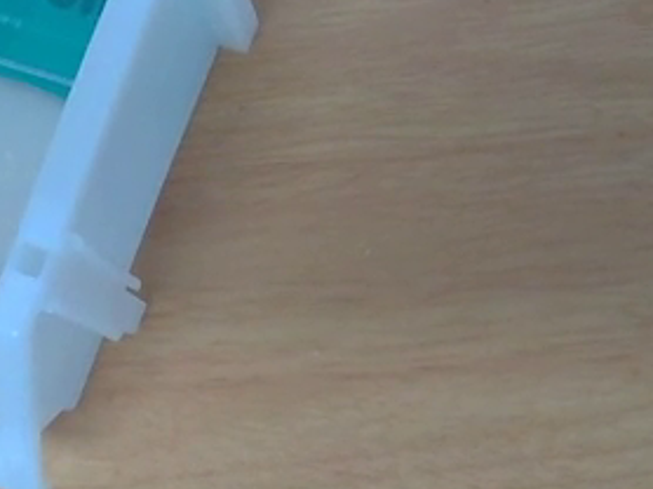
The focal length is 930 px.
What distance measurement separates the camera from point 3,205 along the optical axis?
0.905 ft

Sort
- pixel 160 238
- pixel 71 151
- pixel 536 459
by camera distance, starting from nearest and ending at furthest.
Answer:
1. pixel 71 151
2. pixel 536 459
3. pixel 160 238

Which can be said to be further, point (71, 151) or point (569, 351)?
point (569, 351)

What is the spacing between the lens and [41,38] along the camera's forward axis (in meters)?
0.28

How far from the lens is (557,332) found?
256 mm

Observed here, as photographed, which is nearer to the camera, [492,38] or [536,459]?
[536,459]

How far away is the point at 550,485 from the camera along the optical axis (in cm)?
24.6

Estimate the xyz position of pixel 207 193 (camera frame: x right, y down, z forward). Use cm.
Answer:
(-3.5, -1.5, 27.5)

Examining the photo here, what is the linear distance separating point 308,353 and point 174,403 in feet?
0.13

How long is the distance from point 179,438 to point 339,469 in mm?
46

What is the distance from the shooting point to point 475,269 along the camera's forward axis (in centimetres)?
26.2

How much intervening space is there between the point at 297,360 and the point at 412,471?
0.04 m

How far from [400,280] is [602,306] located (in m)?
0.05

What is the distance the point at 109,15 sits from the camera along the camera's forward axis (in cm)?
20.2

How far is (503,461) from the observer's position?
248 millimetres

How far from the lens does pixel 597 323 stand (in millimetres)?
256

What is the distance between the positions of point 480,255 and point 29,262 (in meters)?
0.13

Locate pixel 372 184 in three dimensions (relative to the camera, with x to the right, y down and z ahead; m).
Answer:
(0.012, -0.016, 0.271)

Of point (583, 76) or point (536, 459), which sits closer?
point (536, 459)

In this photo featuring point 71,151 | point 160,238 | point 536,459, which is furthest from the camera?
point 160,238

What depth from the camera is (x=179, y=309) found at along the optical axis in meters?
0.27

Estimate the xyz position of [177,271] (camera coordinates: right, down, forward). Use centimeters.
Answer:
(-4.4, 0.8, 27.0)

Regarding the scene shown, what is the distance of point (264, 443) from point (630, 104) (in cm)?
13.6
